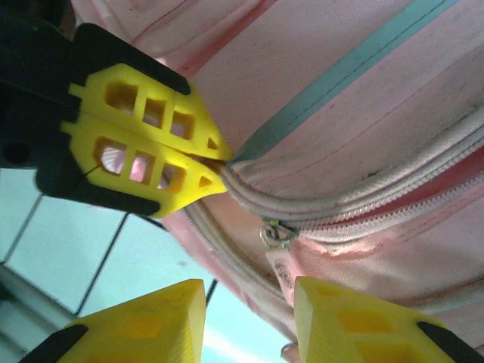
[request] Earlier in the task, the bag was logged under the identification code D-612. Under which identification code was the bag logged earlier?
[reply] The bag was logged under the identification code D-612.
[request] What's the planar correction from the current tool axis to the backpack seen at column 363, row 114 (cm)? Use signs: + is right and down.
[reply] [4.5, -4.5]
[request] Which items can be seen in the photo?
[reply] A pink bag with zippers, yellow and black gripper jaws, pale tiles
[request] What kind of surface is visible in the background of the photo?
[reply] A pale tiled surface with dark lines
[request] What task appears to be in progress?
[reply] Handling the zipper of a fabric bag
